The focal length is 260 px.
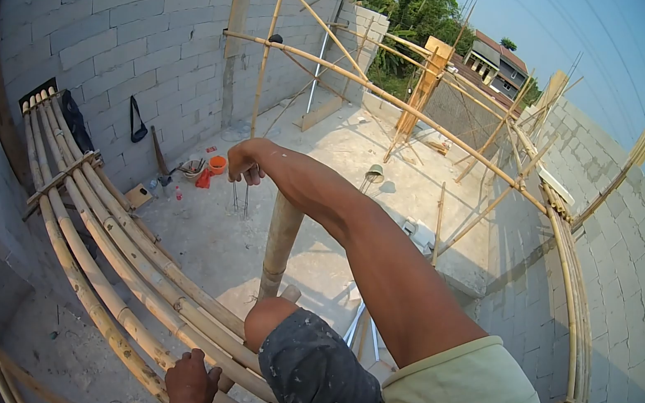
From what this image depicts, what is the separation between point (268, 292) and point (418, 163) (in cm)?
446.5

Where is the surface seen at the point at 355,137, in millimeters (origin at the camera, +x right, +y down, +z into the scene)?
(600, -1189, 4578)

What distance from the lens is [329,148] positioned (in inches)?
160.39

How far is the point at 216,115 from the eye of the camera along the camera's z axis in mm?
3301

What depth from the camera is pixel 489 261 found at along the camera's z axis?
3253 mm

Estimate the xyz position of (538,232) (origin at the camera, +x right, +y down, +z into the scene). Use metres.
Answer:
(2.715, 0.384, 2.330)

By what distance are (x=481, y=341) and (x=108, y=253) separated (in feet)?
3.357

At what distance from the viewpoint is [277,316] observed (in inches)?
13.36

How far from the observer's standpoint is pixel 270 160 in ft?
1.332

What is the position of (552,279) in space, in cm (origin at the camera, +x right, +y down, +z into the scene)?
(240.9, 80.8, 175.4)

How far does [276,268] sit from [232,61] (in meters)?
3.254

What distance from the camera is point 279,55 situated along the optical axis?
3.600 metres

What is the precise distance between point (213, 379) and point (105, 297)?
1.860ft

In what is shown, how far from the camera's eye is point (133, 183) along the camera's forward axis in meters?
2.446

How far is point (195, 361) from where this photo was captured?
1.057 ft

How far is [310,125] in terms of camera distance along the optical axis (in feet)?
13.969

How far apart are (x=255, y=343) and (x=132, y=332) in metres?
0.554
